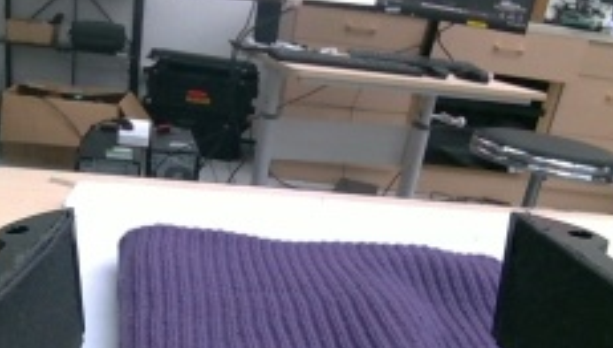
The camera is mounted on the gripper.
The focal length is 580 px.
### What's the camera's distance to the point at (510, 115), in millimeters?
about 2984 mm

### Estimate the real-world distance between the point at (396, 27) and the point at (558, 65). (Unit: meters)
about 0.785 m

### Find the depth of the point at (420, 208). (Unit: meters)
about 0.498 m

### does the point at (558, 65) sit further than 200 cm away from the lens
yes

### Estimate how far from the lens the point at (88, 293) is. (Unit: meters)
about 0.277 m

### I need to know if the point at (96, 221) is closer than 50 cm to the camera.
yes

